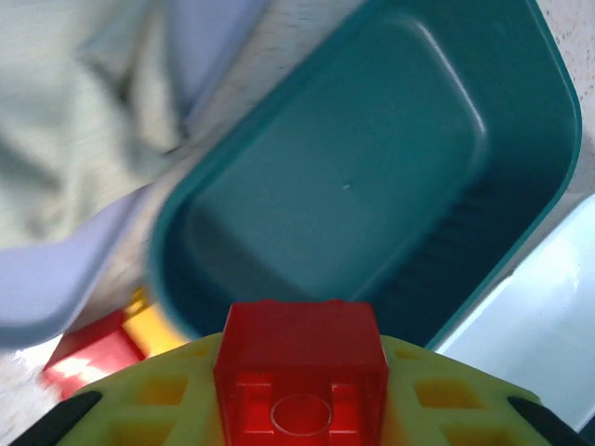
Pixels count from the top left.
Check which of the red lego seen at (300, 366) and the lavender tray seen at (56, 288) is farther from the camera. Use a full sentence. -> In terms of distance to the camera, between the red lego seen at (300, 366) and the lavender tray seen at (56, 288) the larger belongs to the lavender tray.
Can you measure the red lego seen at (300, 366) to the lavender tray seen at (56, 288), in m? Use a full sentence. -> From the red lego seen at (300, 366) to the lavender tray seen at (56, 288) it is 0.185 meters.
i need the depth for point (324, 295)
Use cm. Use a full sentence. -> The distance from the camera to point (324, 295) is 25.1 centimeters.
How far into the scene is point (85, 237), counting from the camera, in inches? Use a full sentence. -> The range from the camera to point (85, 237) is 7.6 inches.
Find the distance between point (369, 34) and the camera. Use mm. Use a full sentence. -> Point (369, 34) appears at a camera distance of 225 millimeters.
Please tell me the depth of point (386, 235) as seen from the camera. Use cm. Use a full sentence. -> Along the camera's viewing axis, point (386, 235) is 25.8 centimeters out.
